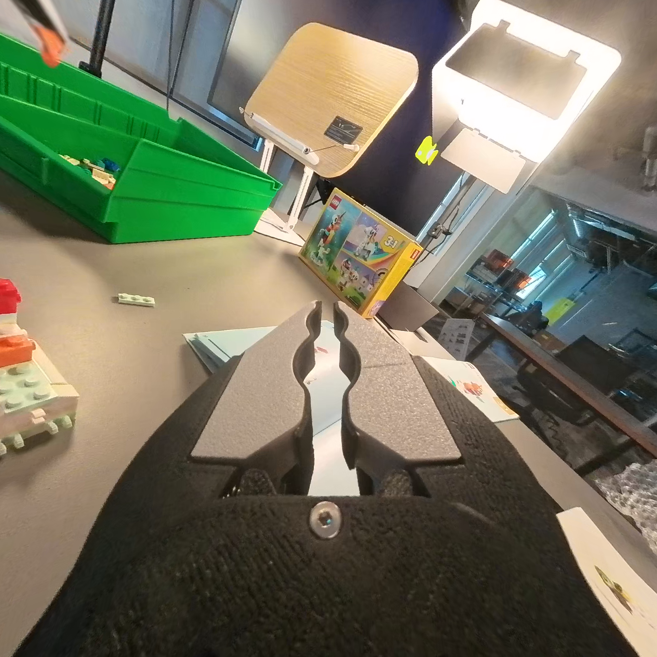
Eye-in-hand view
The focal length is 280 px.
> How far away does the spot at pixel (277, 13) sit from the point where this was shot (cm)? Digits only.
110
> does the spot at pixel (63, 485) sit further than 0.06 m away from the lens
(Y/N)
Y
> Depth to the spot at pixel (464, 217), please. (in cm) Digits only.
489
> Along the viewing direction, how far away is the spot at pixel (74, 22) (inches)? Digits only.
68
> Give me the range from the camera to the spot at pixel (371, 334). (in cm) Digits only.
11
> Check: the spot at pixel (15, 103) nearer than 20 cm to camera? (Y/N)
N
